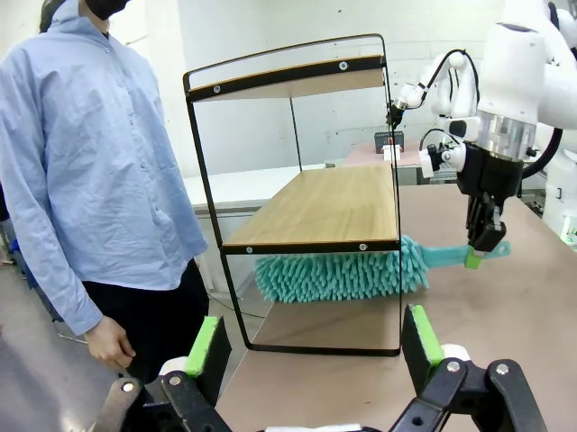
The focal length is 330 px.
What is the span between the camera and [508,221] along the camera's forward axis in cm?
66.6

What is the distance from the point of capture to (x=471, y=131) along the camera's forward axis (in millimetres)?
372

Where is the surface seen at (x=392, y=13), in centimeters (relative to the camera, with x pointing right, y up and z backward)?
(109.1, 220.5, -283.6)

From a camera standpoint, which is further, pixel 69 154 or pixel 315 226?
pixel 69 154

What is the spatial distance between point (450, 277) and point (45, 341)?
8.780 ft

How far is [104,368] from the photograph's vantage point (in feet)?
5.346

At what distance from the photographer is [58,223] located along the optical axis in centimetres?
50.8

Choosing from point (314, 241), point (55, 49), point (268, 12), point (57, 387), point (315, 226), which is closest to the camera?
point (314, 241)

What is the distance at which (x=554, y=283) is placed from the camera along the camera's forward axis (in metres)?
0.418

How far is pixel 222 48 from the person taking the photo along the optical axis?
2201 millimetres

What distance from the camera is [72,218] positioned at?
1.673 feet

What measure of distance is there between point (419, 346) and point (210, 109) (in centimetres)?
220.7

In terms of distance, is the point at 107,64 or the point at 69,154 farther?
the point at 107,64

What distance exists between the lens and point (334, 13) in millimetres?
3007

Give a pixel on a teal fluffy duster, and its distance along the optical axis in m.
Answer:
[338,270], 0.503 m

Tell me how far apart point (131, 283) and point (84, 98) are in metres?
0.365

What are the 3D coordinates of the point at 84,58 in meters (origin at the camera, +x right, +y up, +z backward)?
(-0.395, 0.316, -0.486)

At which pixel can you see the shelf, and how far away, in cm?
(315, 202), 47.9 cm

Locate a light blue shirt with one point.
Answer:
(81,162)

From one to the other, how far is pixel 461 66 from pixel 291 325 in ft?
6.113
